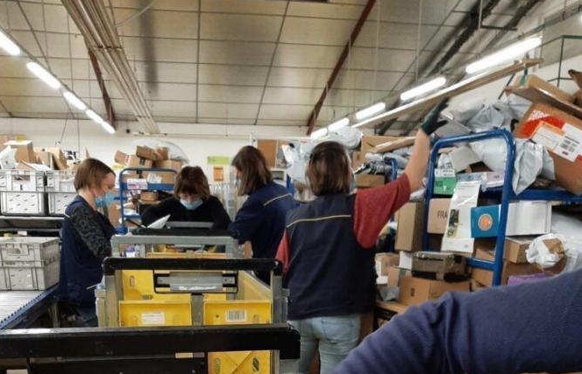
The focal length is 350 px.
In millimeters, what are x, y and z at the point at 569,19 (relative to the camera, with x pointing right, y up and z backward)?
(4747, 2856, -6046)

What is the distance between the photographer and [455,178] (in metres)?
2.13

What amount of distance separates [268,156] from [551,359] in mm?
5374

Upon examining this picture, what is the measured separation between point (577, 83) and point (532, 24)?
6431 millimetres

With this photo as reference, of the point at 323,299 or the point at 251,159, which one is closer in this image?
the point at 323,299

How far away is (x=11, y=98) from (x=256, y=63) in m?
6.97

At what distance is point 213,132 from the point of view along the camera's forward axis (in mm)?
11577

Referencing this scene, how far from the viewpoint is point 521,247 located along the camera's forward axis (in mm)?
1823

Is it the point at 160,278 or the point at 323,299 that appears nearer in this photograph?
the point at 160,278

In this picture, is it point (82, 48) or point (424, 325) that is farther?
point (82, 48)

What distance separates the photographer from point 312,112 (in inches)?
432

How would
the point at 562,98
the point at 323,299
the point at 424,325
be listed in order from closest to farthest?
the point at 424,325 < the point at 323,299 < the point at 562,98

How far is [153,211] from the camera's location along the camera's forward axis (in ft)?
9.78

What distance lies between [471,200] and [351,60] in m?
7.23

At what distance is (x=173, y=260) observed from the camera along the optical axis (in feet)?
3.39

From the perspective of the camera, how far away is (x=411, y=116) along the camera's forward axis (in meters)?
11.4

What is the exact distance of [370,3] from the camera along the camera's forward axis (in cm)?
676

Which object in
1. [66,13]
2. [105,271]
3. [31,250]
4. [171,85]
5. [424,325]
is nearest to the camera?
[424,325]

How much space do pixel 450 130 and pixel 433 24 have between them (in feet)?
21.5

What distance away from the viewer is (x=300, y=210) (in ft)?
5.22

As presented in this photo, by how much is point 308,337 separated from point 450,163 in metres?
1.32

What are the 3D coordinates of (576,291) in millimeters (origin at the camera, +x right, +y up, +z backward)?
(345, -126, -428)

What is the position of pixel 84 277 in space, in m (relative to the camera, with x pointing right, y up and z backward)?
(-1.25, -0.55, -2.14)
